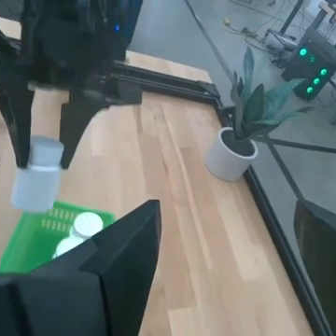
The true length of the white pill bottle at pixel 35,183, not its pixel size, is seventy-seven millimetres.
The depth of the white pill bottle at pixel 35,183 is two hundred ninety-one millimetres.
